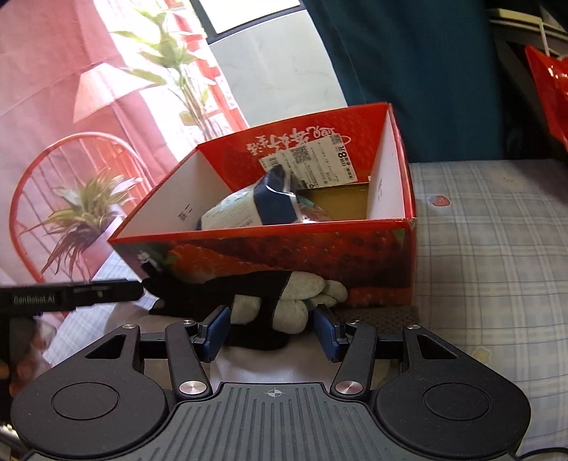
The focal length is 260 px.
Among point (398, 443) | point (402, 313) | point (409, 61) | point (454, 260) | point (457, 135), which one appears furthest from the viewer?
point (457, 135)

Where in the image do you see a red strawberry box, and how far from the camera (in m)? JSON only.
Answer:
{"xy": [270, 248], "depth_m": 0.175}

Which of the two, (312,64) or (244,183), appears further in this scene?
(312,64)

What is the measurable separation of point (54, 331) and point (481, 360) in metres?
0.722

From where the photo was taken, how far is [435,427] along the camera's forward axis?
3.7 cm

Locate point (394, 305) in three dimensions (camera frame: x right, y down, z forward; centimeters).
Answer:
(9.1, 4.3, 17.9)

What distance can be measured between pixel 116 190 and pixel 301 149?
485 mm

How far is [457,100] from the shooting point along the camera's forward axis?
0.285 m

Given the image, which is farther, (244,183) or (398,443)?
(244,183)

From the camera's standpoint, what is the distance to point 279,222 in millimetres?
255

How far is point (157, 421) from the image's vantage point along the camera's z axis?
0.141ft

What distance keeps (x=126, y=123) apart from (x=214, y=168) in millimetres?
377

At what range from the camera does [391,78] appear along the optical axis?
319 millimetres

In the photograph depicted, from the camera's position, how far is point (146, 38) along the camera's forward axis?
552 mm

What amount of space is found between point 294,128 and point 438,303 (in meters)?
0.276

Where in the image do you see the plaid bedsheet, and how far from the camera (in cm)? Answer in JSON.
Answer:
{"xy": [497, 266], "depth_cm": 19.9}

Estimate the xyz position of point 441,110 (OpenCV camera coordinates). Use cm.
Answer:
(27.0, -21.8, 31.4)

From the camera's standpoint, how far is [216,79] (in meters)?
0.830

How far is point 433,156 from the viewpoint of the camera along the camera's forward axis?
0.379m
